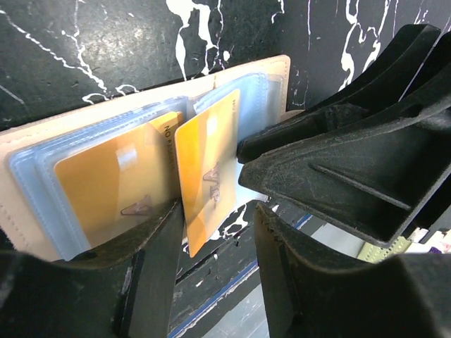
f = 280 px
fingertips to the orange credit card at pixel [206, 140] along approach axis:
0.8 inches
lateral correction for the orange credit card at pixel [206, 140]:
left 0.2 inches
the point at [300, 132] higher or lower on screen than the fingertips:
higher
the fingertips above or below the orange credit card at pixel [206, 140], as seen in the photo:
below
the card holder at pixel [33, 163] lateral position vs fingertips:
left 2.4 inches
